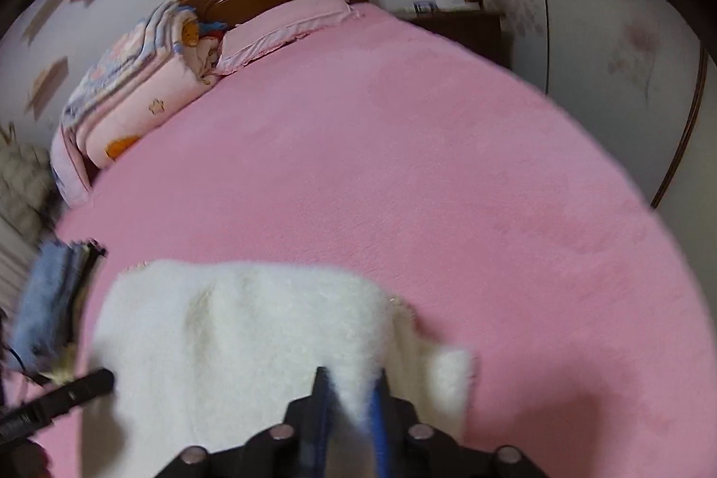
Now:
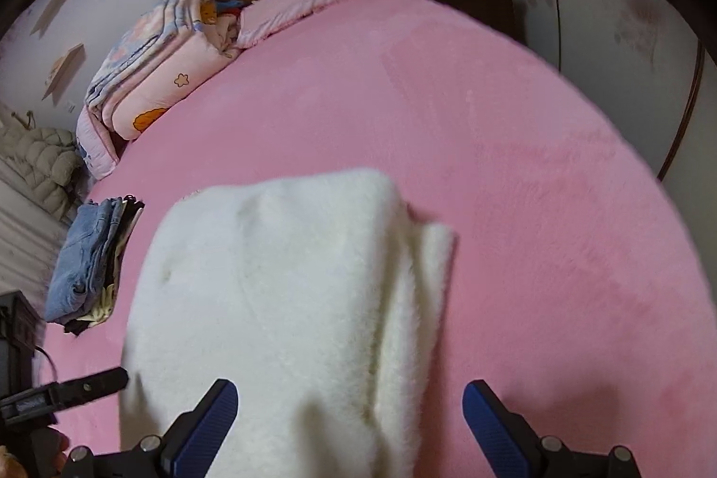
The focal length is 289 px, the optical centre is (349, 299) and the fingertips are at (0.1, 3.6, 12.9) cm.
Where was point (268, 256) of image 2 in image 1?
[226, 398]
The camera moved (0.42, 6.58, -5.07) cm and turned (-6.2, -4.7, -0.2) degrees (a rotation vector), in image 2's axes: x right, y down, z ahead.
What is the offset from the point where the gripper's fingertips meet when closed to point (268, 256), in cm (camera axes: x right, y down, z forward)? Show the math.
In image 1: (226, 398)
Lens distortion: too large to triangulate
Estimated depth ≈ 19.1 cm
Right of the camera ≈ -5.5 cm
Down from the camera ≈ -2.9 cm
Offset = (right, down, depth) − fingertips = (-5.5, -2.9, 19.1) − (0.1, 3.6, 12.9) = (-5.6, -6.5, 6.2) cm
Would closing now pinch that exact spot? no
